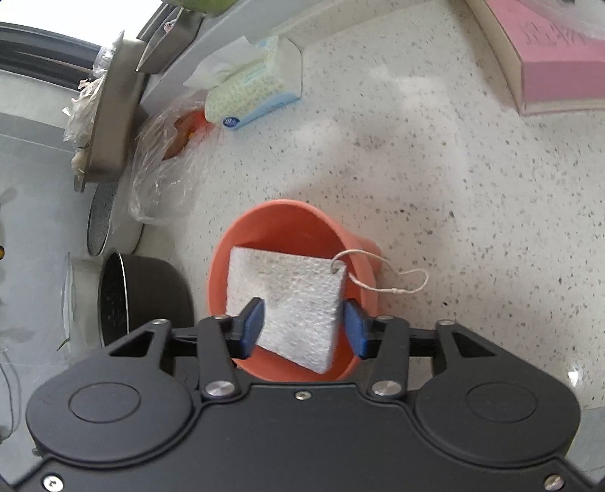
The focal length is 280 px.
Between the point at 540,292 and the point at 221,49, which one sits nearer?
the point at 540,292

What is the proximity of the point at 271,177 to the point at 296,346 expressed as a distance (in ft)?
0.718

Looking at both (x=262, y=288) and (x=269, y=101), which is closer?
(x=262, y=288)

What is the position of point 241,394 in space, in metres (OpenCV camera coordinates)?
(-0.014, 0.036, 0.057)

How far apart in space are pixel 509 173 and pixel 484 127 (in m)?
0.045

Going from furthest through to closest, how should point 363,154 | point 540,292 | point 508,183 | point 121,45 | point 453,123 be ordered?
point 121,45 → point 363,154 → point 453,123 → point 508,183 → point 540,292

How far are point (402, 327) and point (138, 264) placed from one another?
37.6 centimetres

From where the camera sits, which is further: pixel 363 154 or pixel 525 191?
pixel 363 154

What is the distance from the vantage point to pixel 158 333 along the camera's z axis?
80 mm

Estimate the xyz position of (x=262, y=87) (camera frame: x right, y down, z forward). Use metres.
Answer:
(-0.047, -0.176, 0.292)

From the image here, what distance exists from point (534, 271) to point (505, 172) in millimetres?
79

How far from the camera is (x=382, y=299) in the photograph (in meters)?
0.225

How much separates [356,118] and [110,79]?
0.458 metres

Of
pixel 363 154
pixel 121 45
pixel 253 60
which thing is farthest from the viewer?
pixel 121 45

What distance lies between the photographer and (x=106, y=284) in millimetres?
418

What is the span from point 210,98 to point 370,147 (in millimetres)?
241

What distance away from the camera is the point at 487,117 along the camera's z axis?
18.3cm

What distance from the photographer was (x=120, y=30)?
0.439 metres

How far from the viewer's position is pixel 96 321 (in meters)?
0.464

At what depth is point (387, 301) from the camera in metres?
0.222

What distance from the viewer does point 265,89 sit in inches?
11.65

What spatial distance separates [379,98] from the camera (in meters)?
0.250

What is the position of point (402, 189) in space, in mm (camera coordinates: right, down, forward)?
(84, -42, 228)
